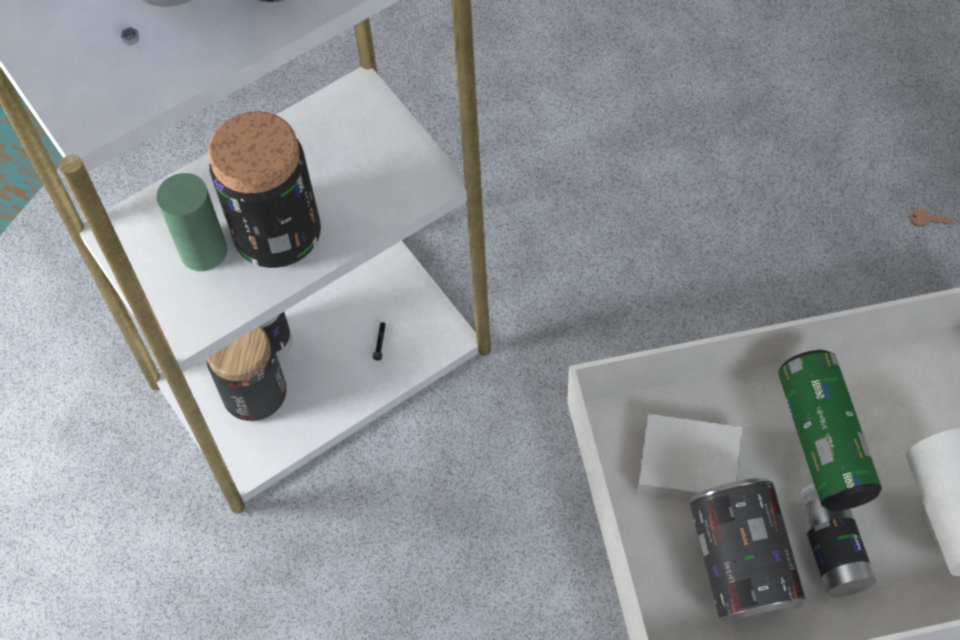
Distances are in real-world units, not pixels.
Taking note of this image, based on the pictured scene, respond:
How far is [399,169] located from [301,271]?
0.119 m

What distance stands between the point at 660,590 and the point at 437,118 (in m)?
0.560

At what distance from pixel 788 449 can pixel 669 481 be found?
4.89 inches

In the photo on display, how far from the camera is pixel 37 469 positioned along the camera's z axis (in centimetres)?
135.1

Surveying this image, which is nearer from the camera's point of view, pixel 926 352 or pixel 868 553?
pixel 868 553

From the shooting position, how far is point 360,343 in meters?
1.387

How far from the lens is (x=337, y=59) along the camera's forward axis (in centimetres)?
157.5

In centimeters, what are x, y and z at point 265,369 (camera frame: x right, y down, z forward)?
(-19.1, 4.4, 128.6)

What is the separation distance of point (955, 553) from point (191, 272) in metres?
0.662

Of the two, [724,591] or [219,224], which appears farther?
[724,591]

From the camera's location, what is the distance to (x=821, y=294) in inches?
55.65

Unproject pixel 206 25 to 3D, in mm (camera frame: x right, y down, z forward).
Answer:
(-170, -183, 896)

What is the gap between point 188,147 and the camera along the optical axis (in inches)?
60.02

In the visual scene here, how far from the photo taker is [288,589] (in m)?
1.287

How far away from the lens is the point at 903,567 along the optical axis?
1.275m

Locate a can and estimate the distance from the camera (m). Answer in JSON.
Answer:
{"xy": [746, 550], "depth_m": 1.198}

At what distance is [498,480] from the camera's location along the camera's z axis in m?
1.330

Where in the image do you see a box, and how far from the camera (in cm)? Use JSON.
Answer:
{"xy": [687, 457], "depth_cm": 130.3}

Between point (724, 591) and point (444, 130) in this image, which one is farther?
point (444, 130)
